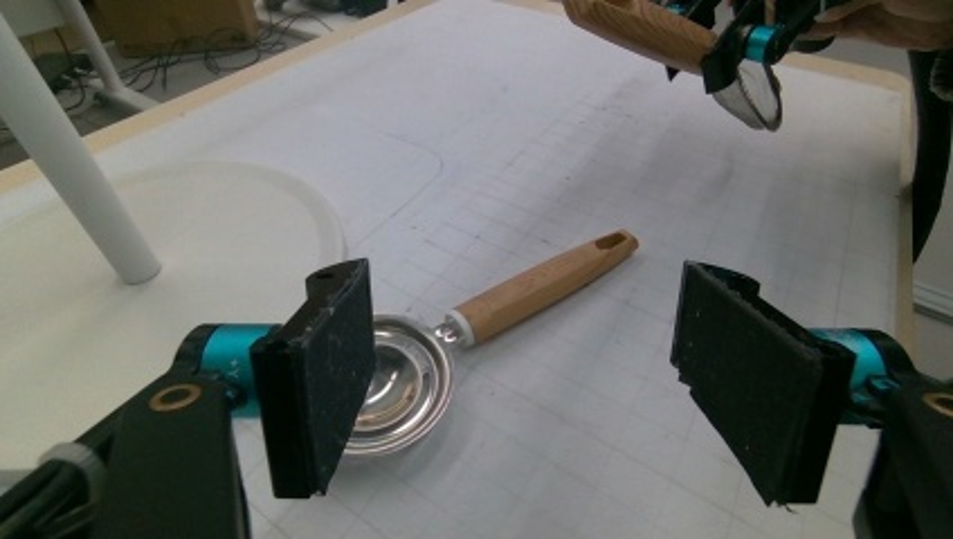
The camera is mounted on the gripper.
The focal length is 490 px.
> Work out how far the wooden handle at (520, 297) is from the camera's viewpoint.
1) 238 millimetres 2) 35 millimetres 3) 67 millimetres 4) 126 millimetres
1
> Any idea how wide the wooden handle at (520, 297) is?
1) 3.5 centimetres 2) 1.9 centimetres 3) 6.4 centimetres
2
